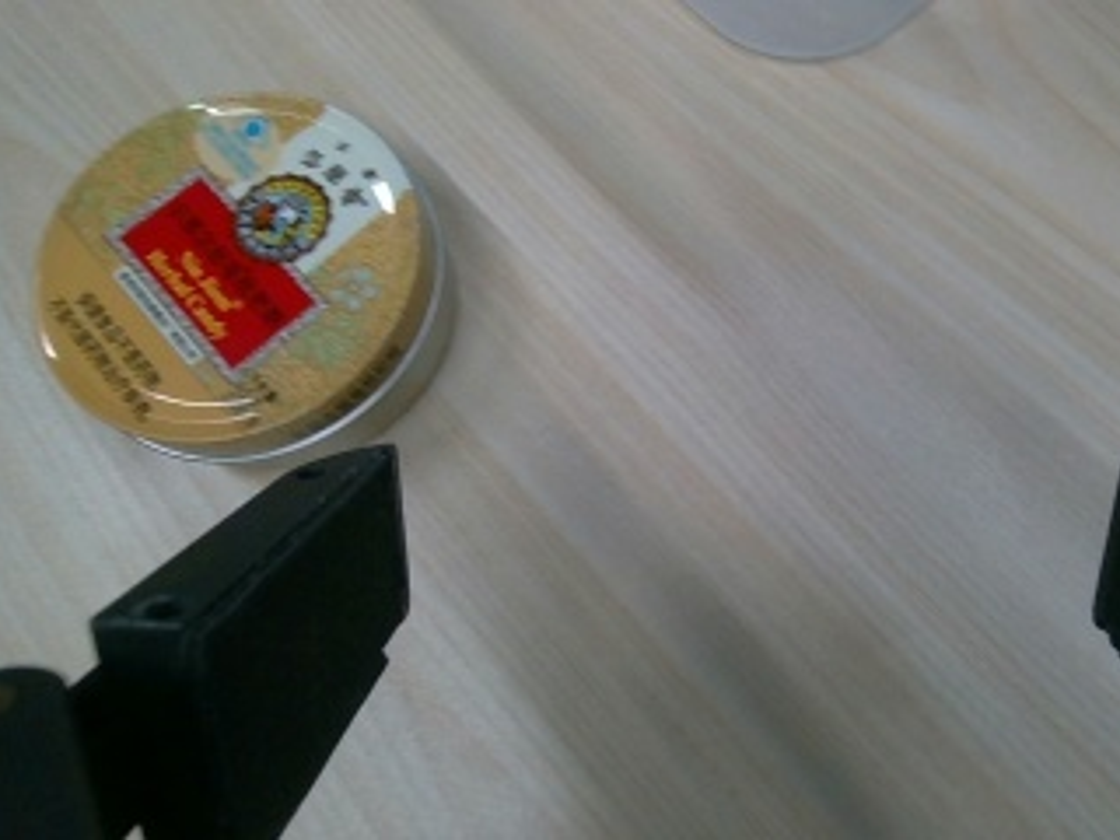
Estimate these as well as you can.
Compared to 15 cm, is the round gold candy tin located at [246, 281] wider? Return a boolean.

False

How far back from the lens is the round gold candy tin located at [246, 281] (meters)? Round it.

~0.13 m

